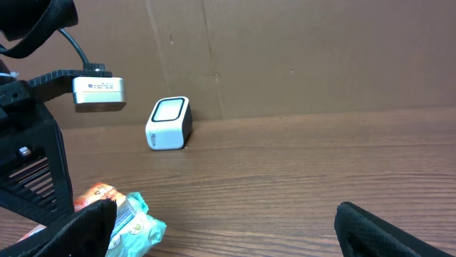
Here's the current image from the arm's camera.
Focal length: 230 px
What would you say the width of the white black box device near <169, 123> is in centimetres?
10.6
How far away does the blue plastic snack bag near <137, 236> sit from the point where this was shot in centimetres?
18.6
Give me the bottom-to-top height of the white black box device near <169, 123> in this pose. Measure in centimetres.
8.7
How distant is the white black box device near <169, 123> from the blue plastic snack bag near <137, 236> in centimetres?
35.0
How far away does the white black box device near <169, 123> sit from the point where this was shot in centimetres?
51.8
